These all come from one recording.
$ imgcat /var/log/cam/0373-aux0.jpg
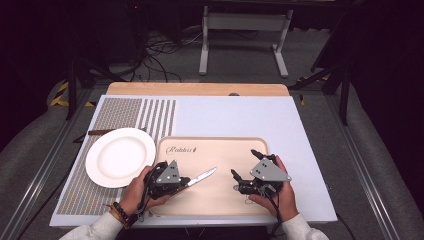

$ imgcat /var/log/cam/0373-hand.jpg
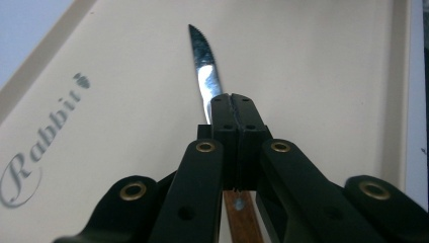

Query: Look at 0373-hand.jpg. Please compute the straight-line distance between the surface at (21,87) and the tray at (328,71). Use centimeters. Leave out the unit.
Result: 23.3
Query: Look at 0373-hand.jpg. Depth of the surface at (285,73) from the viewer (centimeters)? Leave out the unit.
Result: 15.4
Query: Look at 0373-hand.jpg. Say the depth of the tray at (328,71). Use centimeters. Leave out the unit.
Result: 15.1
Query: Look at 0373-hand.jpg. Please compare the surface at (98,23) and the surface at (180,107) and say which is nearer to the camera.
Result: surface at (180,107)
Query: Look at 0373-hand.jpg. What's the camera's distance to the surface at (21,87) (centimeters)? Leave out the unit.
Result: 17.3
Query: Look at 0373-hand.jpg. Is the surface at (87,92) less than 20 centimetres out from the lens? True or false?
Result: True
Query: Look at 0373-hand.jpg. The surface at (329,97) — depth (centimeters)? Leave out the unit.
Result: 14.3
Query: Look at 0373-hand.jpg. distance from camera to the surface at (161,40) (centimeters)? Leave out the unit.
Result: 18.1
